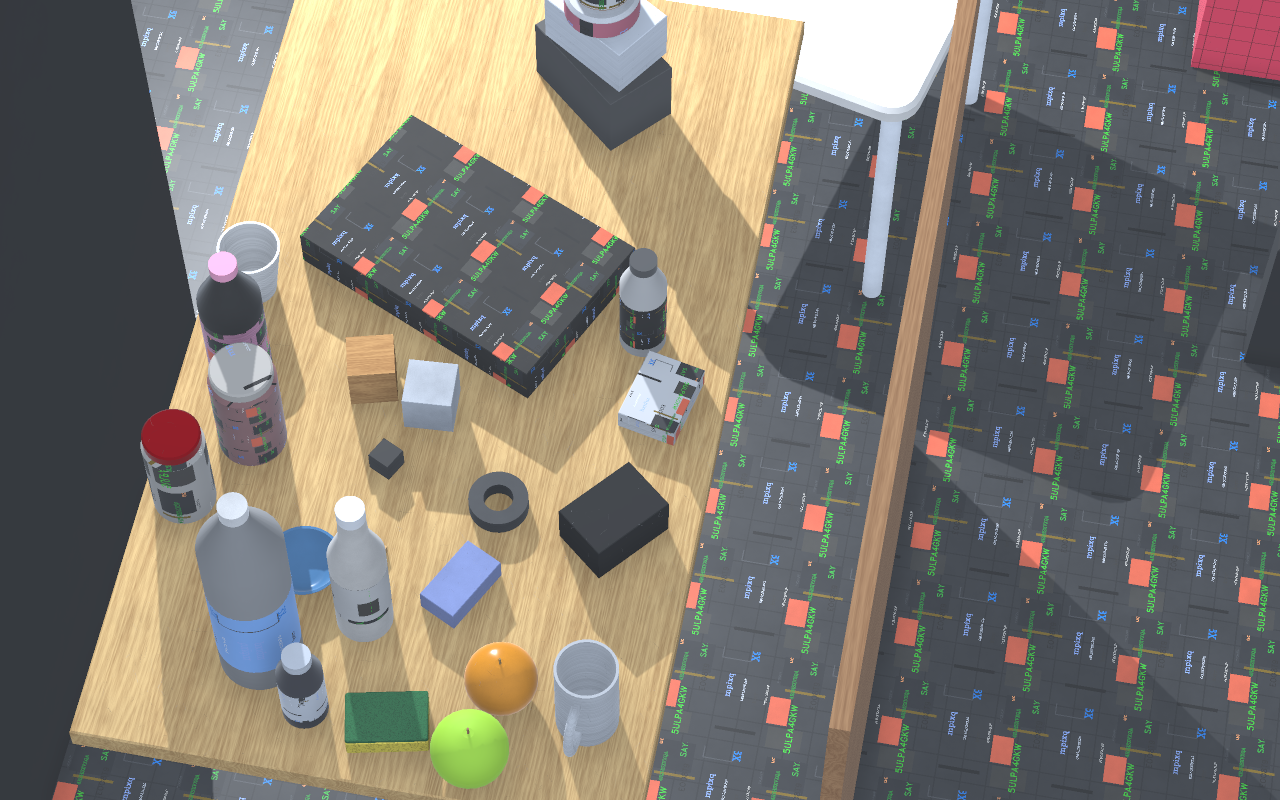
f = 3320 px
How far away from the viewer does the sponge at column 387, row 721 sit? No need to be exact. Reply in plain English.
It's roughly 3.4 meters from the lens.

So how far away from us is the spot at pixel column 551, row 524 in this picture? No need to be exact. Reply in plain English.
3.5 meters from the camera.

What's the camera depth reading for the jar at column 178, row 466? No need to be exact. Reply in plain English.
3.4 meters from the camera.

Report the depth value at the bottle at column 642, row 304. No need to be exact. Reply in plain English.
Close to 3.5 meters.

